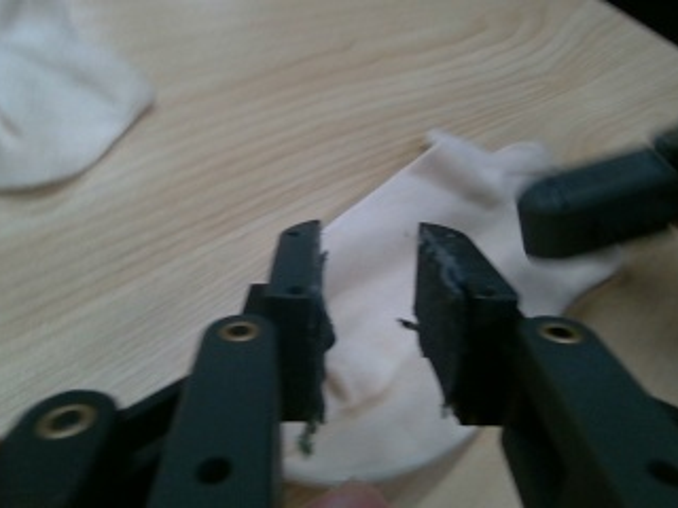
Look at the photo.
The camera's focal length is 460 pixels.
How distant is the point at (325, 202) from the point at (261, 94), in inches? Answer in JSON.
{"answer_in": 2.6}
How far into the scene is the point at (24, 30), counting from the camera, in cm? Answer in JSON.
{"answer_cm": 15.7}
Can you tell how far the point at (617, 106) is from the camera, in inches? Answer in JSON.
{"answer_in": 12.0}
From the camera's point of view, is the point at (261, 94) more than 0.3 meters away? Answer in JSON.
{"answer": false}
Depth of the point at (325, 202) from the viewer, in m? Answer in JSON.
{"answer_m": 0.173}
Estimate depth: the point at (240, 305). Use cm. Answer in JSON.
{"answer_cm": 13.7}
